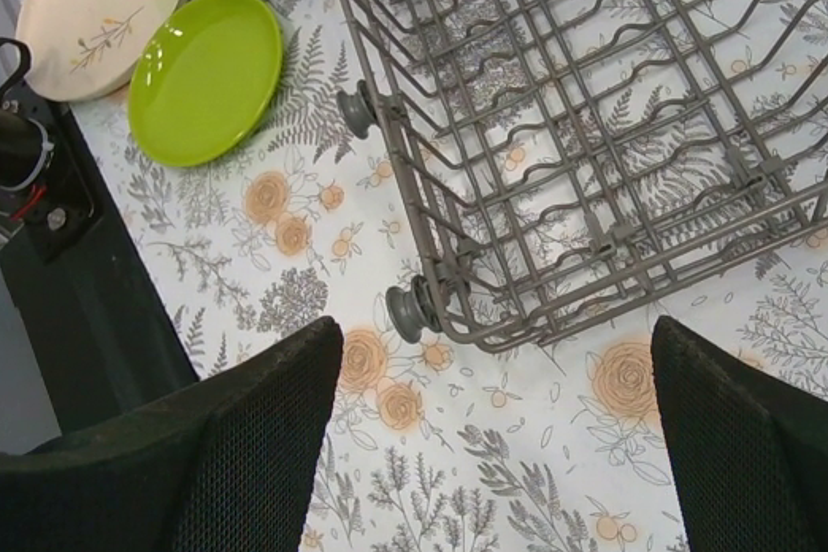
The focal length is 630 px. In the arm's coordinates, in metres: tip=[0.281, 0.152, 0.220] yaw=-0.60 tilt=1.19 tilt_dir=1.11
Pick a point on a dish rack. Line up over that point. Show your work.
Dish rack: pixel (643, 75)
Where the gripper would land: (625, 390)
Gap right in the image ~ 0.023 m
Gap up in the image ~ 0.184 m
Image right, in the arm's axes = (cos(yaw), sin(yaw)) = (cos(-0.60), sin(-0.60)) = (0.825, -0.565)
Image up, in the arm's axes = (-sin(yaw), cos(yaw)) = (0.565, 0.825)
Move = gap right * image right + gap up * image up = 0.023 * (0.825, -0.565) + 0.184 * (0.565, 0.825) = (0.123, 0.139) m
Goal = tip + move = (0.281, 0.152) + (0.123, 0.139) = (0.404, 0.291) m
Distance to move = sqrt(0.123**2 + 0.139**2) = 0.186 m
Lined up to begin with (within 0.02 m)? 0.186 >= 0.02, so no
